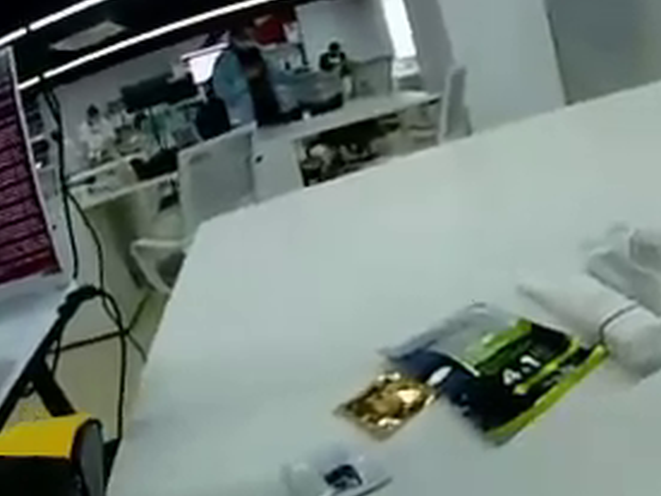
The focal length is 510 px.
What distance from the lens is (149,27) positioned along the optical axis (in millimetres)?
5212

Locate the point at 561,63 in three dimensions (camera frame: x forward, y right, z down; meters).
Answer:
(3.857, 1.977, -1.580)

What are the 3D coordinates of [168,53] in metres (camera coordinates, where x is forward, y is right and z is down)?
(5.336, -1.918, -2.144)

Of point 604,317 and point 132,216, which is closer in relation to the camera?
point 604,317

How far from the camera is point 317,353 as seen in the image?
49.7cm

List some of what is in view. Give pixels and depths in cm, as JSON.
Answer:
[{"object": "small white sachet", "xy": [334, 478], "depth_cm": 32.8}]

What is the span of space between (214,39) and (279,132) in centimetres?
327.1

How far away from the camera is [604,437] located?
27.4 cm

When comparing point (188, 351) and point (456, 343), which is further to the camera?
point (188, 351)

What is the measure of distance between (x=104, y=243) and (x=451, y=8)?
2471 millimetres

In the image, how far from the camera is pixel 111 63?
5.28 metres

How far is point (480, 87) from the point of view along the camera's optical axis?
9.883ft

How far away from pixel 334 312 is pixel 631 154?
571 millimetres

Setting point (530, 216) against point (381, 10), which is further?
point (381, 10)

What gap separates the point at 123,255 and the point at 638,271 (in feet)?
8.80

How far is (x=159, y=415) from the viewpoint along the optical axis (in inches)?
18.36

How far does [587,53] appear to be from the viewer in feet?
11.43

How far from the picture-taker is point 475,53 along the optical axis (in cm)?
294.8
